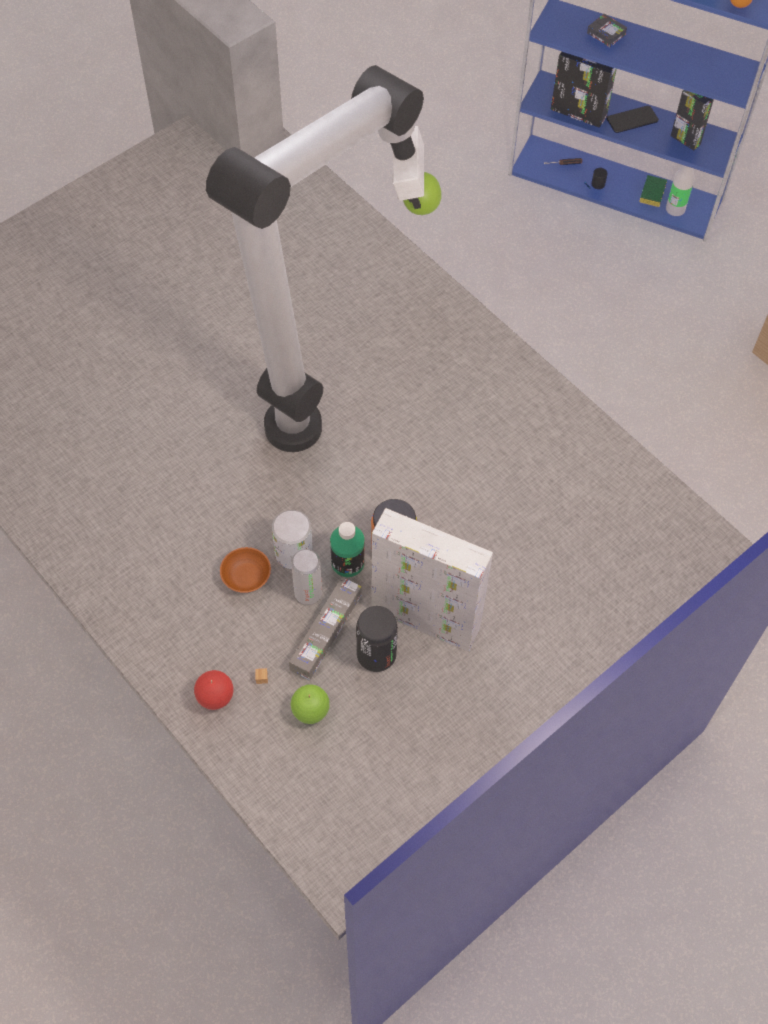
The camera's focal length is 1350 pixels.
### Along the viewing direction, how far away is the can at (x=290, y=535)? A rough figure will do.
about 2.5 metres

### What's the camera depth reading for the bowl at (x=245, y=569)? A rough figure will do.
about 2.6 metres

### closer to camera: the spot at (x=157, y=978) or the bottle at (x=347, y=550)?
the bottle at (x=347, y=550)

